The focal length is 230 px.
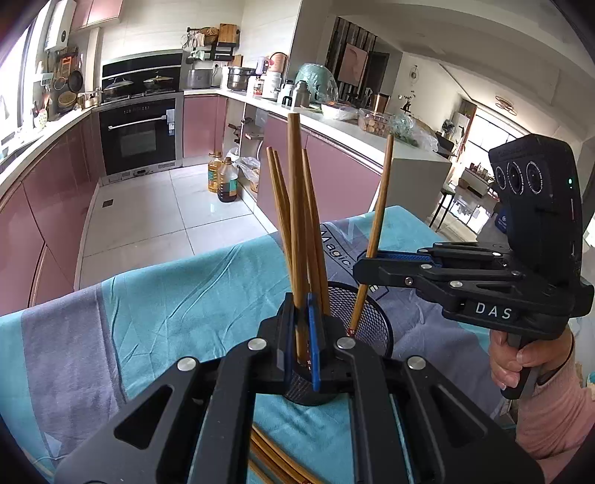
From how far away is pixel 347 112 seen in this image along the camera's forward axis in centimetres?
92.0

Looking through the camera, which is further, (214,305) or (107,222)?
(107,222)

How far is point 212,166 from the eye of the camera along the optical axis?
64.13 inches

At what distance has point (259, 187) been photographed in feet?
4.76

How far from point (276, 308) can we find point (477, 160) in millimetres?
6721

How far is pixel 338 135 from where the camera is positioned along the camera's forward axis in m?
0.76

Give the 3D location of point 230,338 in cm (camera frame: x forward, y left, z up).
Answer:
(22.2, 7.3, -10.4)

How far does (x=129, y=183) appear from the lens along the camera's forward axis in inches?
65.65

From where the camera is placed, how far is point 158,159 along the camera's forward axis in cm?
181.0

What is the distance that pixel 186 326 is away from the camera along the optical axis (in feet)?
0.71

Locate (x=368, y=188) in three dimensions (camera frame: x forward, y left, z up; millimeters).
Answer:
(729, -230, 175)

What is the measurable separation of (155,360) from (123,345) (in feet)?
0.14

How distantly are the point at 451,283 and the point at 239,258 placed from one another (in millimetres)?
257

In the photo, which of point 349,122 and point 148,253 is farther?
point 148,253

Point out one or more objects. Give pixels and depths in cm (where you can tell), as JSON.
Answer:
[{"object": "cloth-covered table", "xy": [186, 298], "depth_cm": 24.2}, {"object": "tiled kitchen floor", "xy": [148, 216], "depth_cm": 140.2}, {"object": "black mesh holder", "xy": [366, 320]}]

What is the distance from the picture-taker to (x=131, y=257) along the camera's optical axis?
3.627 feet

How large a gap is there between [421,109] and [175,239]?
539.2 centimetres

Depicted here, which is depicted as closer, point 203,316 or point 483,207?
point 203,316
